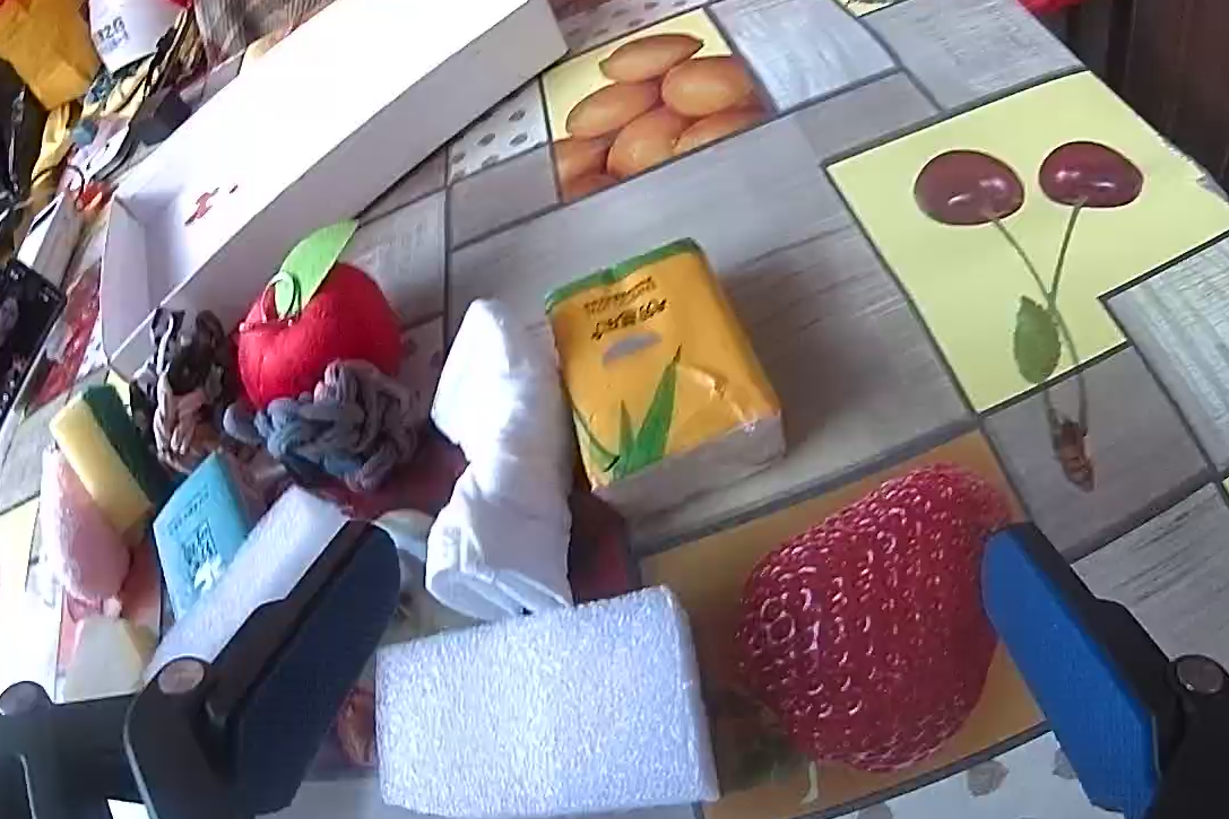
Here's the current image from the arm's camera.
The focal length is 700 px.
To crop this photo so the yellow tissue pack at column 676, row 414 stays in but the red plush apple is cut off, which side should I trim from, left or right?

left

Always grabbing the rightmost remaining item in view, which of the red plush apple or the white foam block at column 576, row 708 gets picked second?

the red plush apple

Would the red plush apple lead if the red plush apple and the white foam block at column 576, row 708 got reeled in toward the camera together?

no

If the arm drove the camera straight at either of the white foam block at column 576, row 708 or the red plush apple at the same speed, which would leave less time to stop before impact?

the white foam block

